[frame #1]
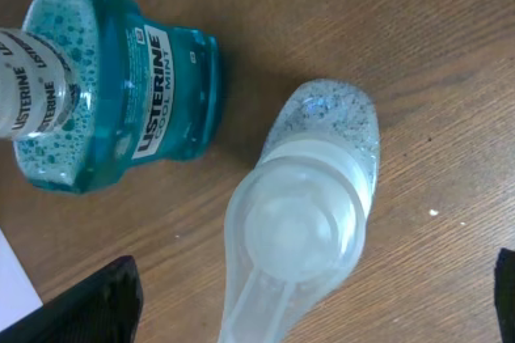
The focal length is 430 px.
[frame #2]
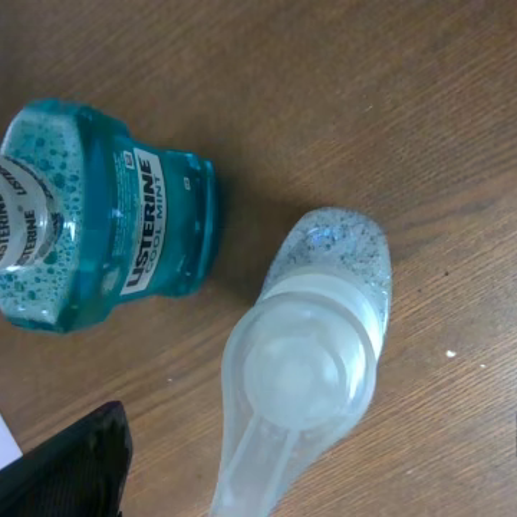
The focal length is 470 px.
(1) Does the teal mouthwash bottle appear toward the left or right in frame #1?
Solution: left
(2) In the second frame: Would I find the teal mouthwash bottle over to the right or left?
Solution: left
